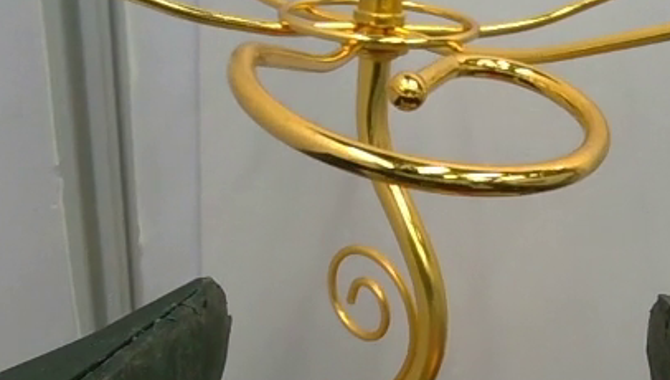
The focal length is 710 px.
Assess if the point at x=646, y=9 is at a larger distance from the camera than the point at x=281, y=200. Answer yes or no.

No

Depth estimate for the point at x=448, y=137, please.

~410mm

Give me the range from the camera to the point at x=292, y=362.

~480mm

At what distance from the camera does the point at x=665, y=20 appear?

~365mm

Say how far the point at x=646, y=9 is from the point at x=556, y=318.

~193mm

